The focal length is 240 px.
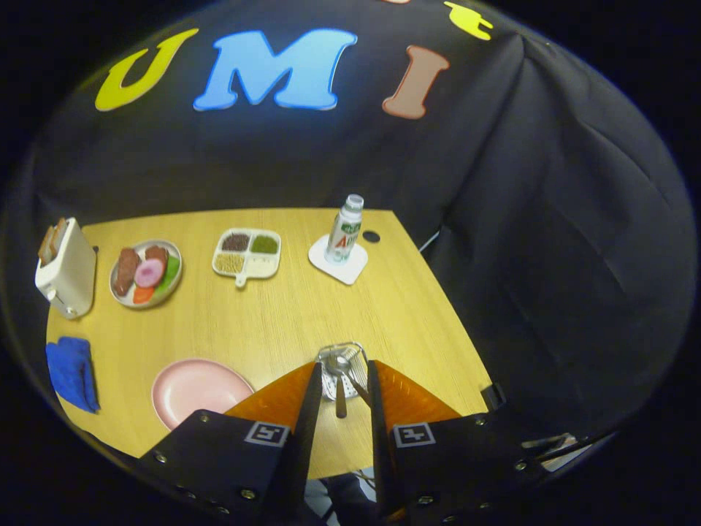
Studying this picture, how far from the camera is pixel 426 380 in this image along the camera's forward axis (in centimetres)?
42.8

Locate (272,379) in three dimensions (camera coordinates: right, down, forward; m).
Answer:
(-0.141, 0.236, 0.363)

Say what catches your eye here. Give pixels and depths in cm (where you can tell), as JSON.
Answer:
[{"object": "bare pink plate", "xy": [200, 391], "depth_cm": 29.3}, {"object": "wire cutlery holder", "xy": [343, 369]}]

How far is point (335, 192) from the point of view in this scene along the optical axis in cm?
74.4

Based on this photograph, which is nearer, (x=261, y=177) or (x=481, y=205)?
(x=261, y=177)

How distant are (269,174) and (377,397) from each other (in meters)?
0.68

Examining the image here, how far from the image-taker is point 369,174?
2.345ft

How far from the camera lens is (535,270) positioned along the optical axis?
0.57 metres

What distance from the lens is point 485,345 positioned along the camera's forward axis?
2.470 ft

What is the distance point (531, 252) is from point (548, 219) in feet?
0.43

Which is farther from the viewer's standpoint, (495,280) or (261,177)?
(495,280)

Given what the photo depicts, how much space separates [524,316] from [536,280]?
0.465 feet

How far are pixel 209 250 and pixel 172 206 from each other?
26.3 cm

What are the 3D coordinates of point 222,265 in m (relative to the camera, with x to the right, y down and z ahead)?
(-0.299, 0.004, 0.504)

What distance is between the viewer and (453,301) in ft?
3.03

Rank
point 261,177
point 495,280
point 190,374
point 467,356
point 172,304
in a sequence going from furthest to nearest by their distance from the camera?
point 495,280 → point 261,177 → point 467,356 → point 172,304 → point 190,374

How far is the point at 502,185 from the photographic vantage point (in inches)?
25.37

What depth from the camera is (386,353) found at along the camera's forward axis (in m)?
0.46
